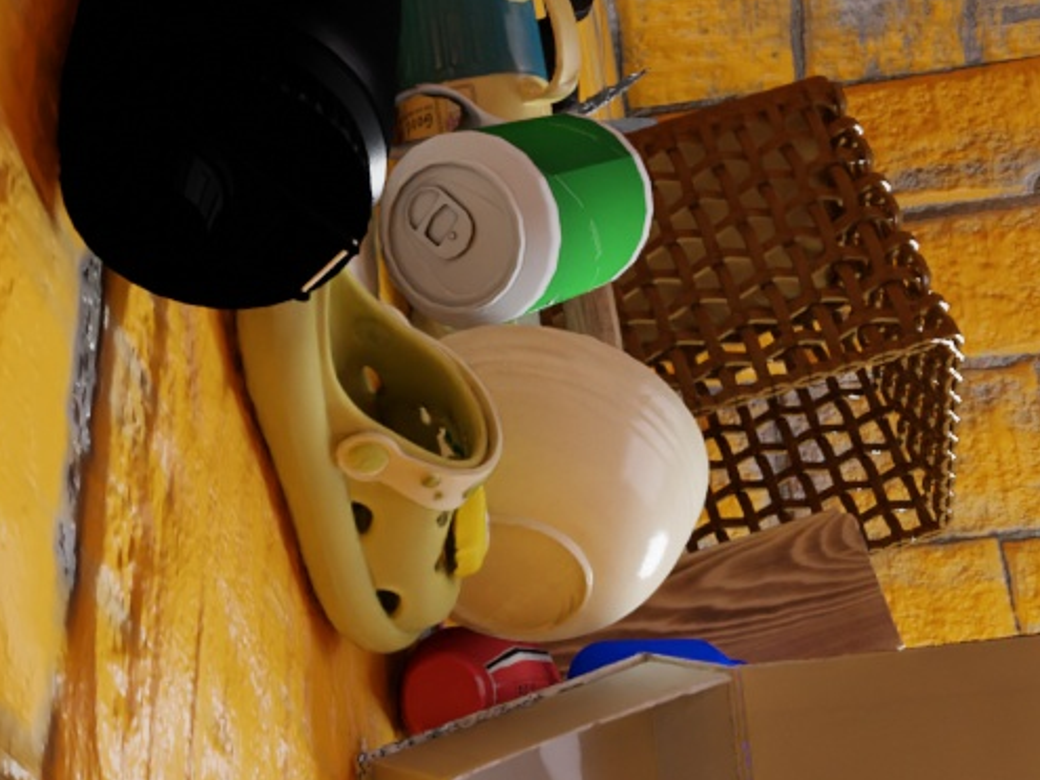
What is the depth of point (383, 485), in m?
0.662
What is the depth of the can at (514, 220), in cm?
89.7
